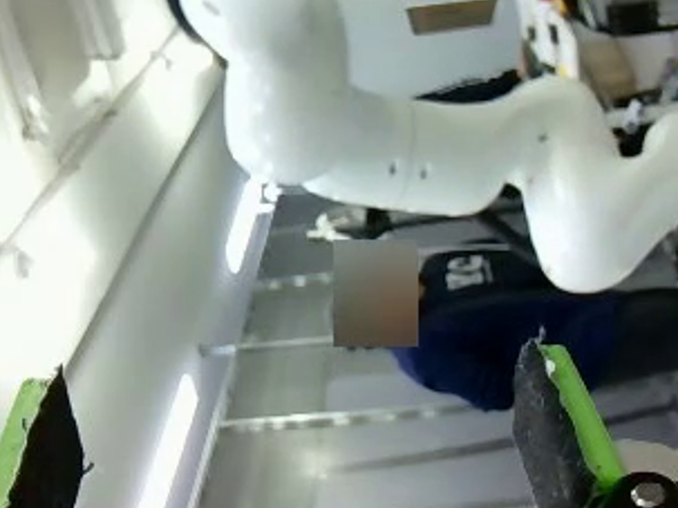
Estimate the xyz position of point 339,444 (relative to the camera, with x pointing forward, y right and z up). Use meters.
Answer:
(4.029, 0.009, -0.956)

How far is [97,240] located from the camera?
3.164 m

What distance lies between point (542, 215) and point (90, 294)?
2.545 meters

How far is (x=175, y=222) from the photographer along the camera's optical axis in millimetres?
3966

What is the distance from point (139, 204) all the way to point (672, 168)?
3.055m

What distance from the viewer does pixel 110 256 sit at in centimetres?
326.3

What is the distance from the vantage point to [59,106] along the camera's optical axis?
2.948 m

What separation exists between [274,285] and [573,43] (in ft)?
8.624

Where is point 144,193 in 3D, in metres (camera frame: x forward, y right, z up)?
(3.650, -0.888, 0.269)

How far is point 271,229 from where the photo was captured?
4.851 meters

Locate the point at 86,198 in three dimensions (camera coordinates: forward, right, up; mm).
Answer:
(3091, -989, 210)

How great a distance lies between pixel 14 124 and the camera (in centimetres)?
264.5

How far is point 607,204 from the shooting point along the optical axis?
75.9 centimetres

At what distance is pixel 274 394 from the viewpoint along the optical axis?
4.211m

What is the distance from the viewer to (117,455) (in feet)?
10.184

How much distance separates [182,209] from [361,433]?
1448 millimetres

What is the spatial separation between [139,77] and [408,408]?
2103mm
